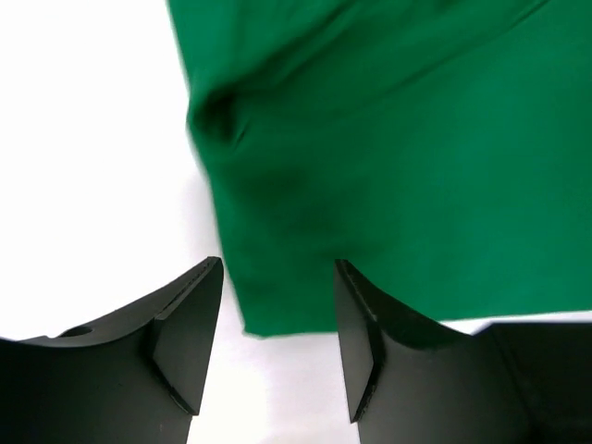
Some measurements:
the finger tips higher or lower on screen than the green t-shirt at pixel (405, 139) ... lower
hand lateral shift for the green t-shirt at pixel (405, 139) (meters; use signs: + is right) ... 0.063
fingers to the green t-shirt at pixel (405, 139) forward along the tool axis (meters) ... 0.067
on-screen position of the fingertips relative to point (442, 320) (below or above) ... above
